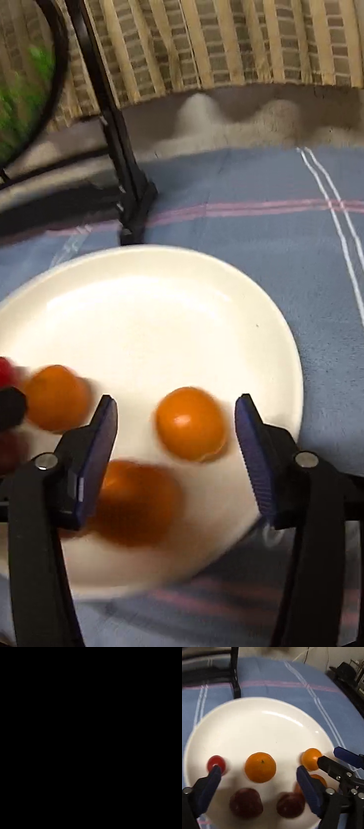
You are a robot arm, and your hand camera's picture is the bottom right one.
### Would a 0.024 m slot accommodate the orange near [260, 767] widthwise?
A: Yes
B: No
B: No

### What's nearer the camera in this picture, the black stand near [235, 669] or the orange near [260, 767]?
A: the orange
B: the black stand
A: the orange

